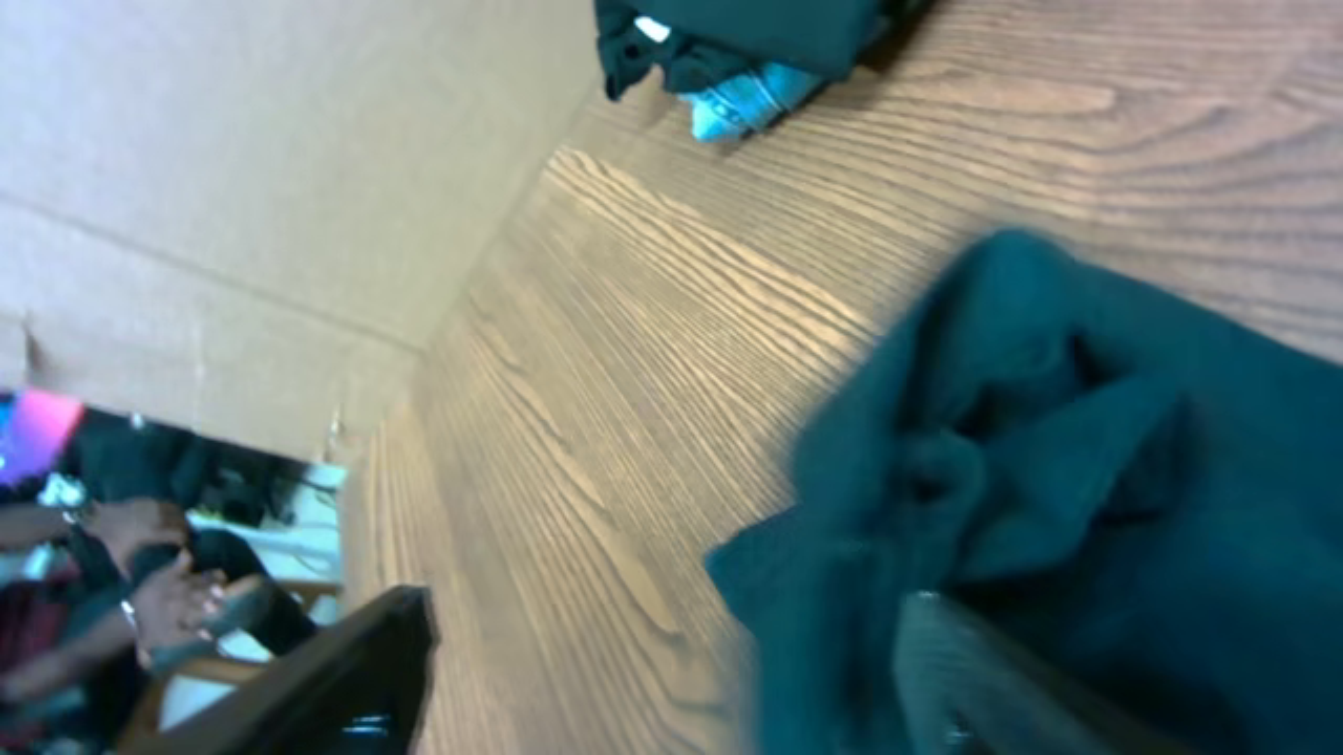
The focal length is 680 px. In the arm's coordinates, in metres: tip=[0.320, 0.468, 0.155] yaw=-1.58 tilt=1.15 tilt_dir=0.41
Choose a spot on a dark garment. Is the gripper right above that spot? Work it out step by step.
Dark garment: pixel (1064, 462)
Where the gripper would land: (1050, 717)
Error right in the picture ≈ 0.029 m
Error up in the picture ≈ 0.062 m
Picture right, in the arm's axes = (cos(yaw), sin(yaw)) = (cos(-1.58), sin(-1.58)) = (-0.009, -1.000)
Picture up, in the arm's axes = (-sin(yaw), cos(yaw)) = (1.000, -0.009)
Move = error right × picture right + error up × picture up = 0.029 × (-0.009, -1.000) + 0.062 × (1.000, -0.009) = (0.062, -0.030) m
Goal = tip + move = (0.320, 0.468) + (0.062, -0.030) = (0.382, 0.438) m
Distance to move = √(0.062² + (-0.030)²) = 0.069 m
Lined up (within 0.02 m)? 0.069 ≥ 0.02, so no
